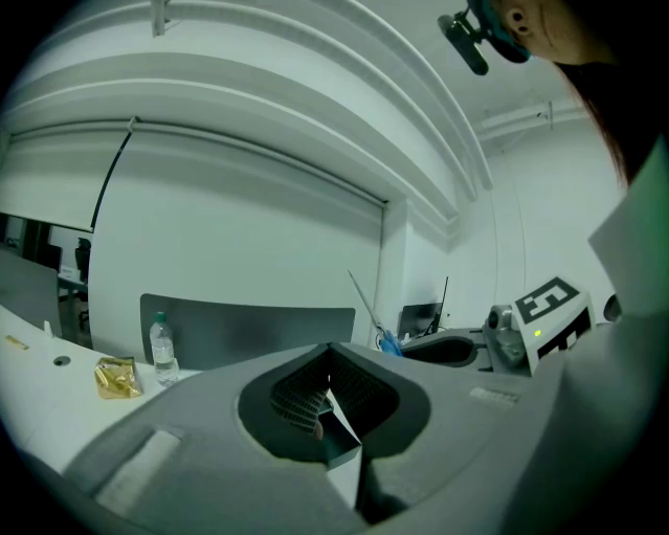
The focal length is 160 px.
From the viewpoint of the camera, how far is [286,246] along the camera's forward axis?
815mm

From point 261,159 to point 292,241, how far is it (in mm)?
501

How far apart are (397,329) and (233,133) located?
1.531 metres

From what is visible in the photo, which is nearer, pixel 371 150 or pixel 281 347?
pixel 281 347

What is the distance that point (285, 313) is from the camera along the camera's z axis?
0.545 m

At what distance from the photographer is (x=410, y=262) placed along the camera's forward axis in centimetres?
109.2

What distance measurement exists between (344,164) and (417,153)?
73.5 cm

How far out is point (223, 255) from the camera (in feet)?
2.121

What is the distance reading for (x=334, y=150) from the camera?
751 millimetres

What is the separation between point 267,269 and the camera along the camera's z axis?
2.500 feet

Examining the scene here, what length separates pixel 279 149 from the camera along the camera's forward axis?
2.475 ft

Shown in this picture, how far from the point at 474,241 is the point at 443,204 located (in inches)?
22.51

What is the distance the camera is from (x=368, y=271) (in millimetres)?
1137

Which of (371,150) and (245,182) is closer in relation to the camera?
(245,182)

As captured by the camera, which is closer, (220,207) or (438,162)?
(220,207)

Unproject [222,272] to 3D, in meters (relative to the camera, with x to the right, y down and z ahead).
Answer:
(-0.521, 0.025, 0.644)

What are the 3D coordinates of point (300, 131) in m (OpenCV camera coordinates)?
(-0.164, -0.678, 0.631)
